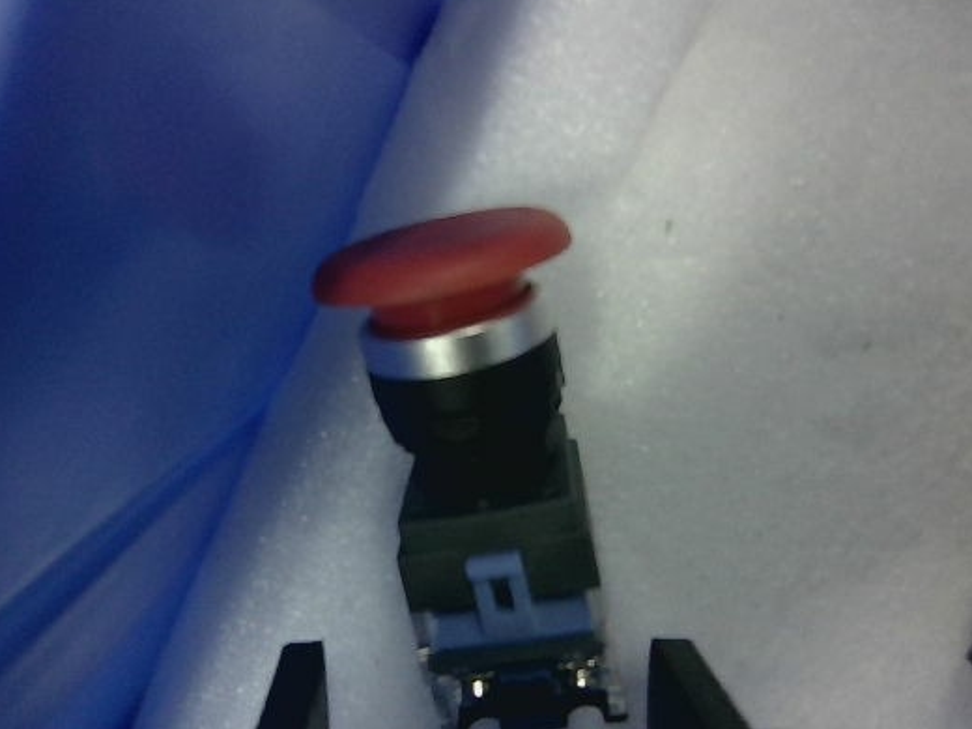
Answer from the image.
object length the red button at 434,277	36 millimeters
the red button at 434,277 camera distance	117 millimeters
